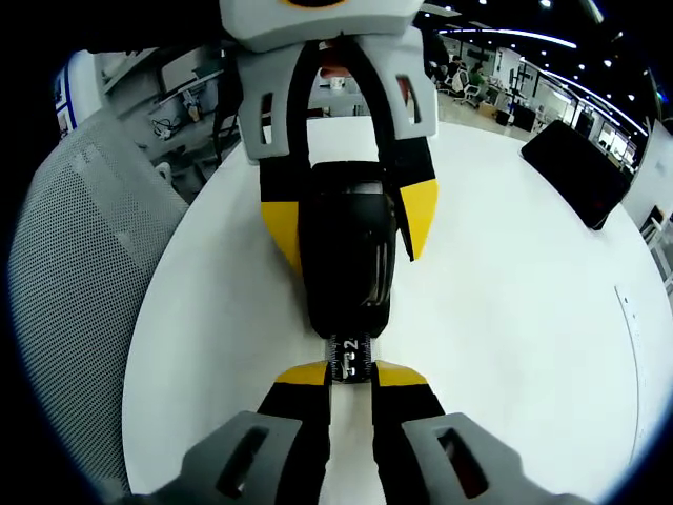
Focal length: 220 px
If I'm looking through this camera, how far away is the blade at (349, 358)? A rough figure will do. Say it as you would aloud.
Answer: five inches
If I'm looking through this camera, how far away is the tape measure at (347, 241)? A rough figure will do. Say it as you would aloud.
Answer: three inches
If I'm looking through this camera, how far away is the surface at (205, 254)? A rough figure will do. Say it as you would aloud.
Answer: seven inches
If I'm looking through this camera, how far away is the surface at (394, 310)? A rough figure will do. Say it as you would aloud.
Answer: six inches
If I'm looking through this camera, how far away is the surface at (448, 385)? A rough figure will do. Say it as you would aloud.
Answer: four inches
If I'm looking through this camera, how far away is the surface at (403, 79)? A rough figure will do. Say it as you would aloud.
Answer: three inches
